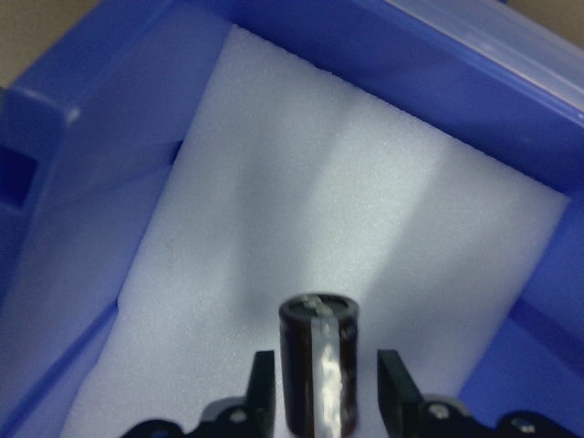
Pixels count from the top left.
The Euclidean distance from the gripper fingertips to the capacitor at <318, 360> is 1 centimeter.
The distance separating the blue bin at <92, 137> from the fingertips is 11 centimeters.
